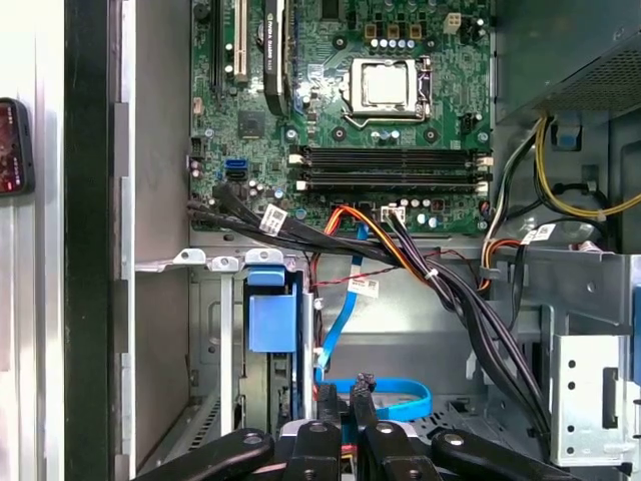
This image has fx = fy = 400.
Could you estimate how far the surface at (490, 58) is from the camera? About 0.325 m.
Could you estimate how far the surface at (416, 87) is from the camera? About 0.318 m.
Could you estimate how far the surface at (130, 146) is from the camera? About 0.170 m.
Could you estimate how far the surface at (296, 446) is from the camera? About 0.101 m.
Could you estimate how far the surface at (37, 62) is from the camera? About 0.332 m.
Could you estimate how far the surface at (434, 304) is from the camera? About 0.343 m.
